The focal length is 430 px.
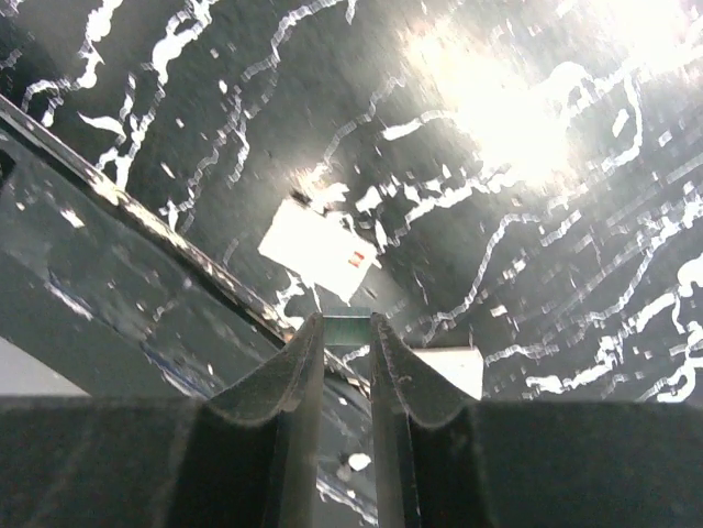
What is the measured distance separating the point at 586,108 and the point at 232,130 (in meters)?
0.177

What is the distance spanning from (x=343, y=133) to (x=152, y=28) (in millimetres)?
105

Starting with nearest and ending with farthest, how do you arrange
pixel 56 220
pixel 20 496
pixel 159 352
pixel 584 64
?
pixel 20 496 < pixel 584 64 < pixel 56 220 < pixel 159 352

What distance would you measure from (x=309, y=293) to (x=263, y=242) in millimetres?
46

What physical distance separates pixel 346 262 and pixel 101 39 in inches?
6.44

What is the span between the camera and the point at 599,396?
0.877 ft

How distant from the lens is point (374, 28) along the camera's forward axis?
0.202 metres

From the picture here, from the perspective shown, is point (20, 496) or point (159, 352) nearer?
point (20, 496)

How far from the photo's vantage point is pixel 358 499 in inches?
12.31

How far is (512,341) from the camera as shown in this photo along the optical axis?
0.257 metres

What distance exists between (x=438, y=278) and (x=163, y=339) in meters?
0.176

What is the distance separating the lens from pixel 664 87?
0.669ft

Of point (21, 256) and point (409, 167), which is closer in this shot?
point (409, 167)

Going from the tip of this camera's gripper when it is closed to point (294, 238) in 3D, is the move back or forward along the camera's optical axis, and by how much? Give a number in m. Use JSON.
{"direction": "forward", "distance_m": 0.073}

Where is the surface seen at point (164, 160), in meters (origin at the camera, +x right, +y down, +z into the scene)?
(-0.101, -0.058, 0.229)

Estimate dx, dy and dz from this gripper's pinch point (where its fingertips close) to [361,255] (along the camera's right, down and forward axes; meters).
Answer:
(0.007, -0.026, 0.075)

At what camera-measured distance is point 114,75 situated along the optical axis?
215 millimetres

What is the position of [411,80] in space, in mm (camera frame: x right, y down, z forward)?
(29, -91, 209)

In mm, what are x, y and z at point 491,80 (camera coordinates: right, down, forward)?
(67, -91, 207)

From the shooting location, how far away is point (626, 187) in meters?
0.221

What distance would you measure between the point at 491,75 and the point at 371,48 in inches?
2.32

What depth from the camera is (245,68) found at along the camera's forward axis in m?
0.211

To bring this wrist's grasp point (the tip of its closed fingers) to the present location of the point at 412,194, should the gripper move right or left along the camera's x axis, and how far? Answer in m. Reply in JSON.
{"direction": "right", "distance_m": 0.034}

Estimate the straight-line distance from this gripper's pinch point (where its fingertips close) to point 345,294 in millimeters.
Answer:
82

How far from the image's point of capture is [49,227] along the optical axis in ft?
0.824

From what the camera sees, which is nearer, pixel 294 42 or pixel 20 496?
pixel 20 496

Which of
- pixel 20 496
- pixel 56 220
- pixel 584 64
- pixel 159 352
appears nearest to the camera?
pixel 20 496
